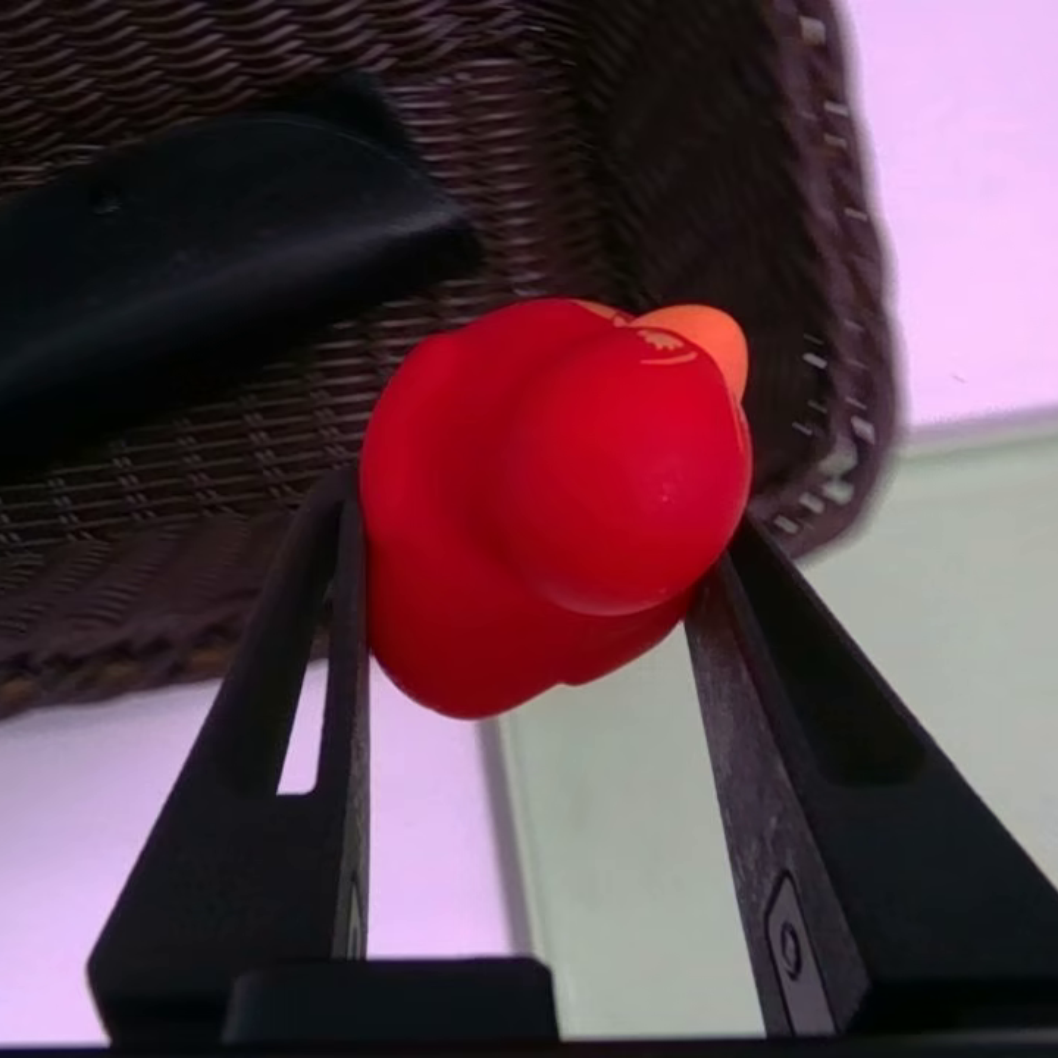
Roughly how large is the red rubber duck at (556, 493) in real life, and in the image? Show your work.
True size: about 5.0 cm
Edges: (547, 300), (566, 682)
Apparent size = sqrt((566 - 547)^2 + (682 - 300)^2) = 382 px
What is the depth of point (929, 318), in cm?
28.8
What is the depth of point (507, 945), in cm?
28.0
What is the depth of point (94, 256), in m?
0.253
